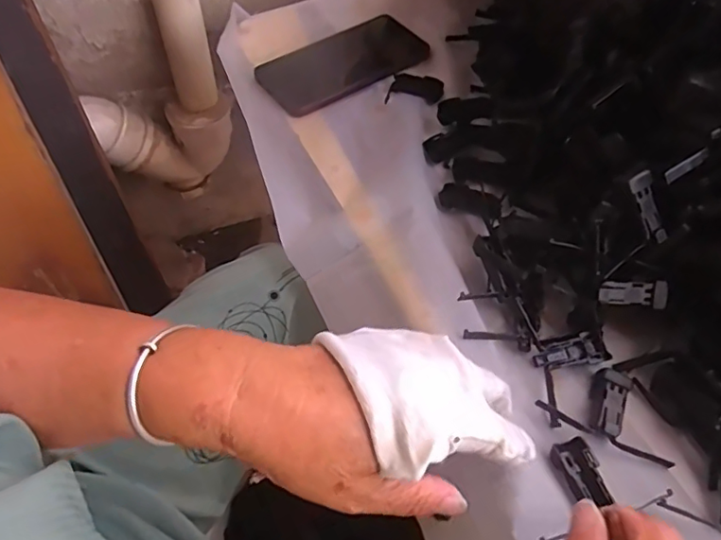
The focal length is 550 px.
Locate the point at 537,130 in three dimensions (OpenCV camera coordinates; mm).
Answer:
(134, -105, 415)

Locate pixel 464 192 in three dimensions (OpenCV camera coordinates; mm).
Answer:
(83, -62, 438)

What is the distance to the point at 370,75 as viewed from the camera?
1.727 feet

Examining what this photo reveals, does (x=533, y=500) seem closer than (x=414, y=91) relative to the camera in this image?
Yes

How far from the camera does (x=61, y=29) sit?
0.618m

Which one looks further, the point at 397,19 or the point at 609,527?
the point at 397,19

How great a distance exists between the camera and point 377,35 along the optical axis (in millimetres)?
554

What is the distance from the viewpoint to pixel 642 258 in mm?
354

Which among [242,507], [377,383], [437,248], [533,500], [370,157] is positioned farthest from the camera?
[242,507]

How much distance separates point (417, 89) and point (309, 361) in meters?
0.336

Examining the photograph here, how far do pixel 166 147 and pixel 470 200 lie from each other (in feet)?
1.512

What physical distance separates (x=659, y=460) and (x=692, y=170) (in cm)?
17.4

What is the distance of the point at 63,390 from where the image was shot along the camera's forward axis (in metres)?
0.252

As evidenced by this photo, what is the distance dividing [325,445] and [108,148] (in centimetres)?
57.9

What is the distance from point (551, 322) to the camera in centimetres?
38.3

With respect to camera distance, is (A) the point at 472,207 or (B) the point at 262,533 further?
(B) the point at 262,533

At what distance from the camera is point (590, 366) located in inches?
14.33

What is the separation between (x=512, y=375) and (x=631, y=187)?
0.139m

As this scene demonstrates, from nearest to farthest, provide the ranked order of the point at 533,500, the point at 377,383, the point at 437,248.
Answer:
the point at 377,383 → the point at 533,500 → the point at 437,248

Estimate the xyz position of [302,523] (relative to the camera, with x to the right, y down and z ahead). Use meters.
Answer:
(-0.058, 0.252, 0.550)

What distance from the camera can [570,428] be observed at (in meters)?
0.339

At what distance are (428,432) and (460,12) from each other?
19.29 inches

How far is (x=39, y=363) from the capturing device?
25.7 centimetres
